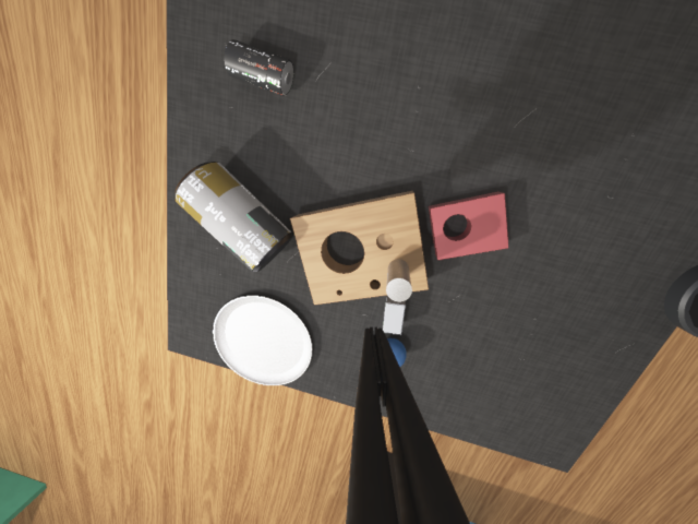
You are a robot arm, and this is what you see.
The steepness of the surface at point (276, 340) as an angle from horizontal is 0°.
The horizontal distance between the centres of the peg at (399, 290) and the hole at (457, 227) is 8cm.
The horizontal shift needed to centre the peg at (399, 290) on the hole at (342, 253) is 7cm.
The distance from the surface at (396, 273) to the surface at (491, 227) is 12cm.
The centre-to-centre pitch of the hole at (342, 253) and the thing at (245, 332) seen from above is 20cm.
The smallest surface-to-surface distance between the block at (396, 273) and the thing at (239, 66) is 13cm.
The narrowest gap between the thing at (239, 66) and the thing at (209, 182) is 9cm.
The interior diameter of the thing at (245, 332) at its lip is 15cm.
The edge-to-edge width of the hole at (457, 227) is 3cm.
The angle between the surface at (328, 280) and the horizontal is 0°.
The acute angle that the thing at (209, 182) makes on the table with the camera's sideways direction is 44°.
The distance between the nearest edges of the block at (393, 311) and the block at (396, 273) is 1cm.
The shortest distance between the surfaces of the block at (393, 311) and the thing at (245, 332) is 11cm.
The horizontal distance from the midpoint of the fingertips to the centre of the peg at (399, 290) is 3cm.
